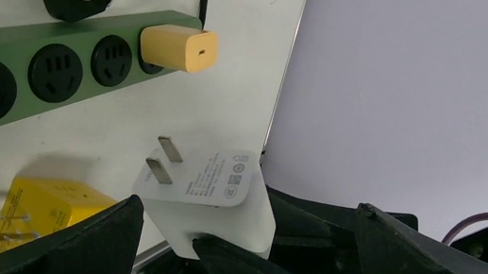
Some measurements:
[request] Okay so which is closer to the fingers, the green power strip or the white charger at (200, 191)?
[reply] The white charger is the closer one.
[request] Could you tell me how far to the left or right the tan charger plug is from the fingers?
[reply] Should be 5.0cm to the left.
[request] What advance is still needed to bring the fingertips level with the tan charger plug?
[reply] About 15.0cm along the axis.
